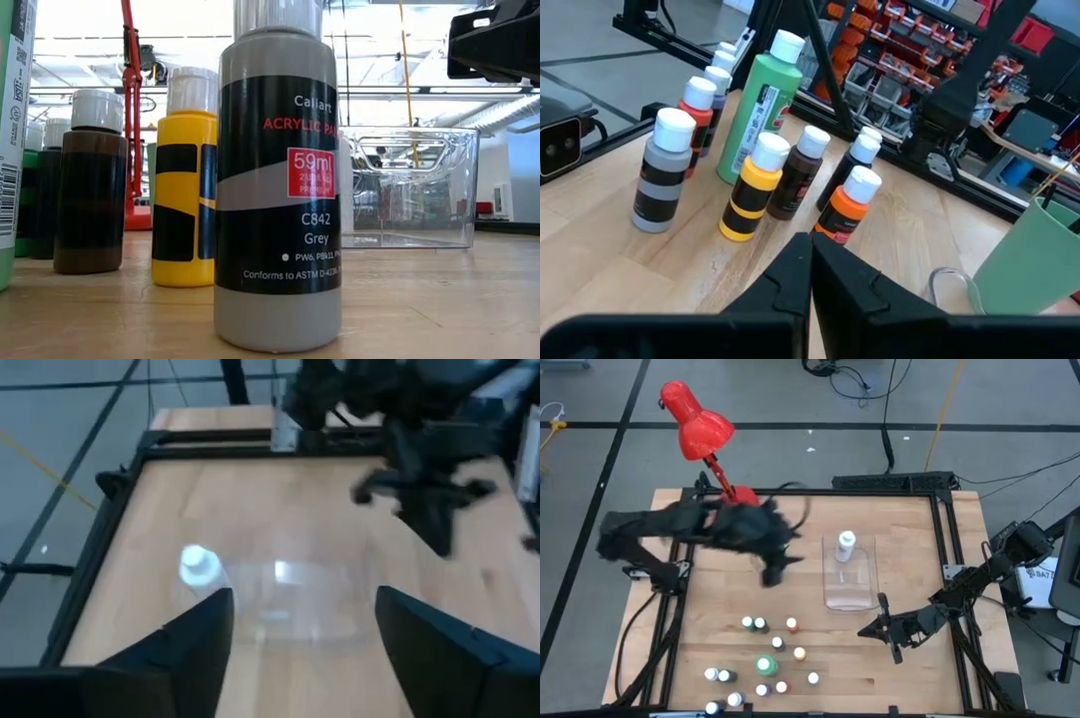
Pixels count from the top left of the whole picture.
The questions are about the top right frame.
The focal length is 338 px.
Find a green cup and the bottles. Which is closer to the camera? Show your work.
Green cup: pixel (1038, 258), depth ≈ 31.2 cm
Bottles: pixel (752, 177), depth ≈ 26.8 cm
Depths: 26.8 < 31.2
Closer to the camera: bottles
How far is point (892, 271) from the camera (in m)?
0.358
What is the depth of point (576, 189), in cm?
27.9
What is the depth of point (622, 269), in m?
0.236
